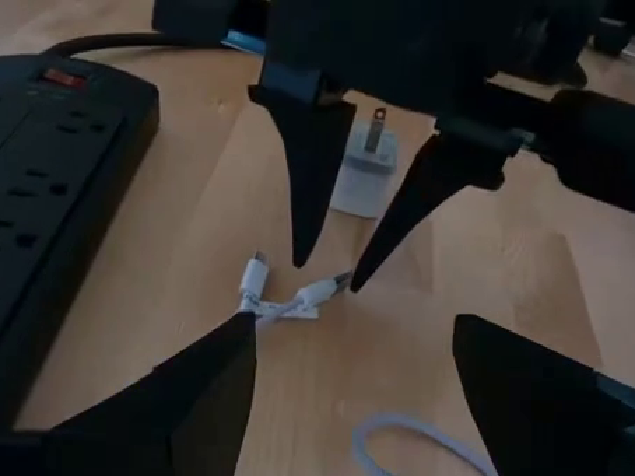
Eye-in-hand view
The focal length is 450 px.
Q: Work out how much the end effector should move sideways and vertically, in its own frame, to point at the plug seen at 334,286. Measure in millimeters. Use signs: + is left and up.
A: (-1, -33)
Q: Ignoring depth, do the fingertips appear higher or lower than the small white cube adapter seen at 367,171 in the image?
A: lower
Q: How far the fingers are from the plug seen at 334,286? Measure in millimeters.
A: 106
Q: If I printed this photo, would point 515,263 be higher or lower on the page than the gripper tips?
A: higher
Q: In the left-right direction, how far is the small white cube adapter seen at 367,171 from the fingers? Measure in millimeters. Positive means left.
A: -18
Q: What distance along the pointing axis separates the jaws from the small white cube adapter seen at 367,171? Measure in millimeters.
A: 136
